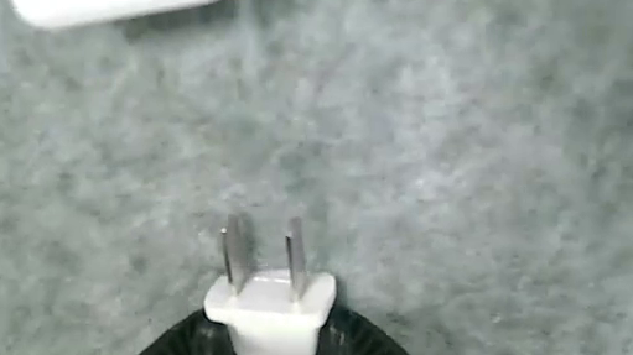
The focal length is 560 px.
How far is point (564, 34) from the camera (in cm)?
9.4
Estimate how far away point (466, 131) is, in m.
0.101
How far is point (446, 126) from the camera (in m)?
0.101
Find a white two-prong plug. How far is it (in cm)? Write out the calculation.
Location: (273, 309)
Edge pixels: (204, 306), (318, 330)
Span in the image = √((318 - 204)² + (330 - 306)²) = 116 px
True span ≈ 2.3 cm
Depth = focal length × true span / span in the image = 560 × 2.3 / 116 = 11.1 cm
